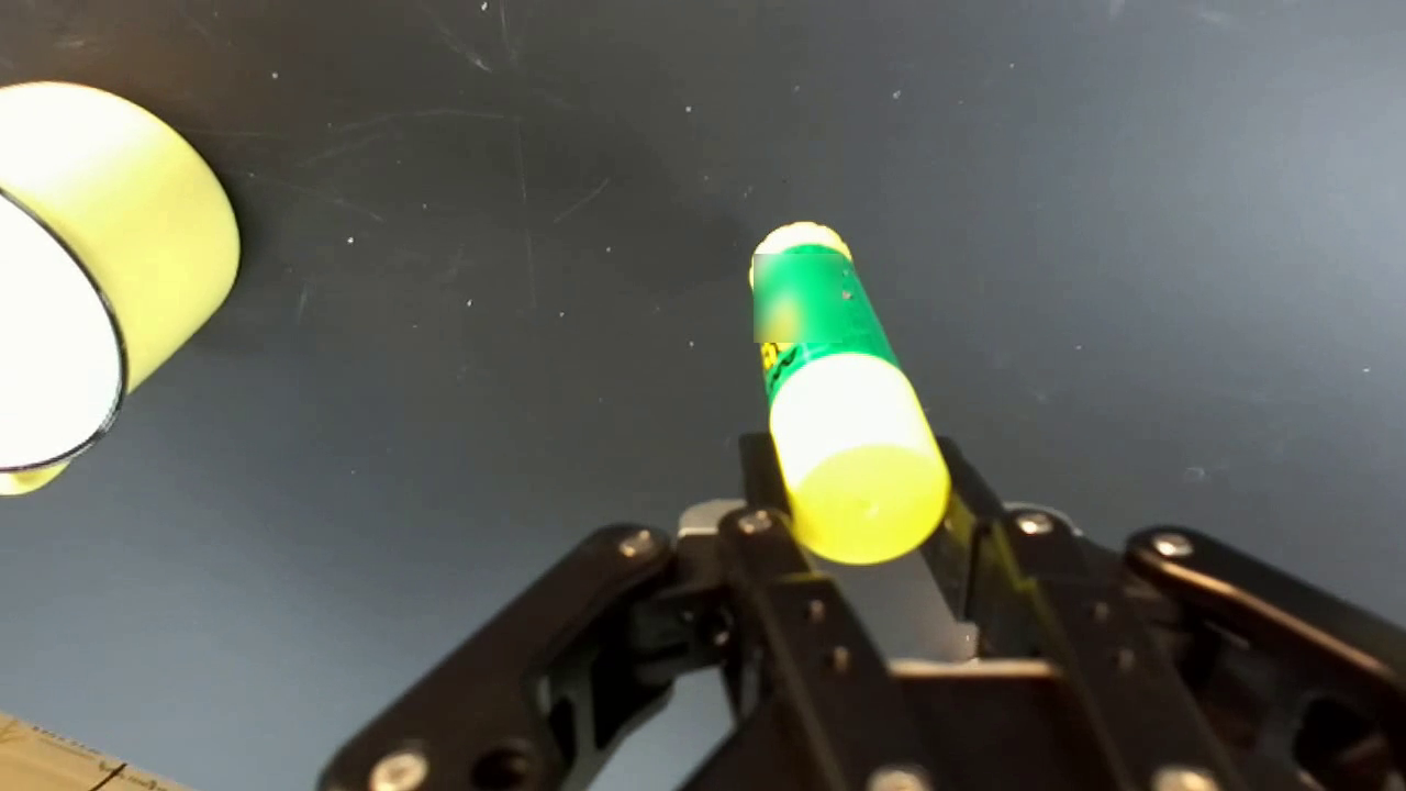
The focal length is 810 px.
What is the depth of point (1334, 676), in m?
0.097
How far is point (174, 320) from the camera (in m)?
0.243
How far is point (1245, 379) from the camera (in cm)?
33.3
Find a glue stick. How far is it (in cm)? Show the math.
Pixel: (851, 401)
Endpoints: (768, 411), (906, 376)
Size in pixels = √((906 - 768)² + (411 - 376)²) = 142 px
Physical size ≈ 2.9 cm
Depth = focal length × physical size / size in pixels = 810 × 2.9 / 142 = 16.5 cm
